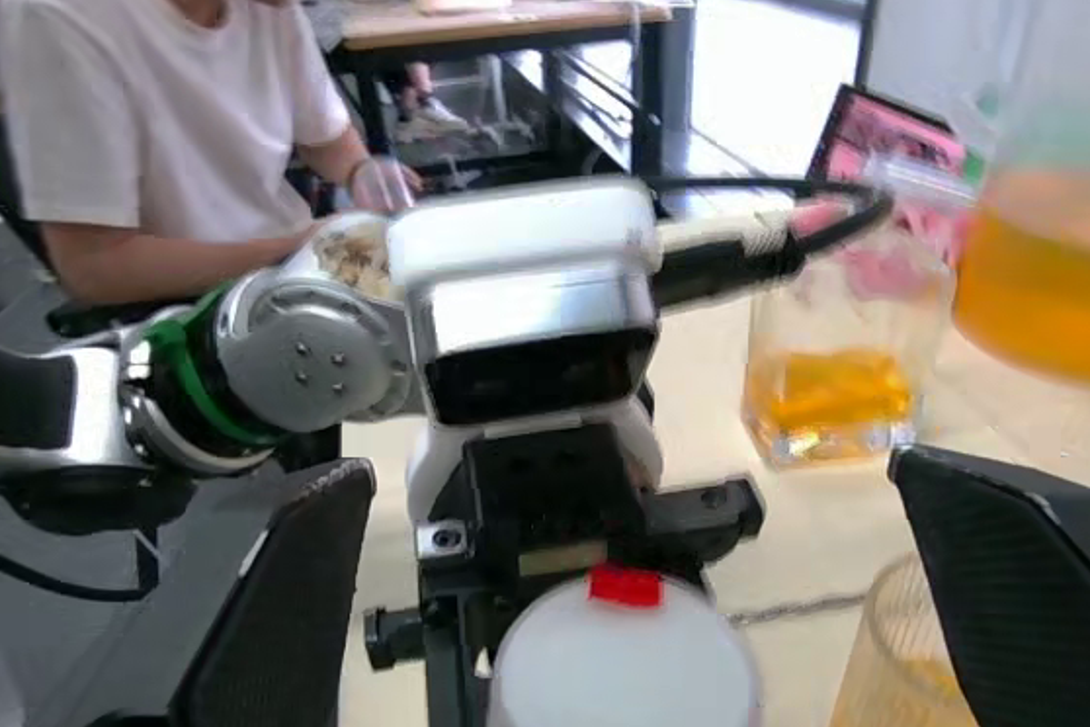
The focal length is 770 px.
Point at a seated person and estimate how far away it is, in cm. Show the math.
Location: (188, 94)
Endpoints: (14, 166), (314, 36)
Size in the image = √((314 − 14)² + (166 − 36)²) = 327 px
Real size ≈ 38.6 cm
Depth = focal length × real size / size in the image = 770 × 38.6 / 327 = 90.9 cm
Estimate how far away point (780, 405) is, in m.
0.436
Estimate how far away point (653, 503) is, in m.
0.170
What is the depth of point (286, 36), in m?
0.943
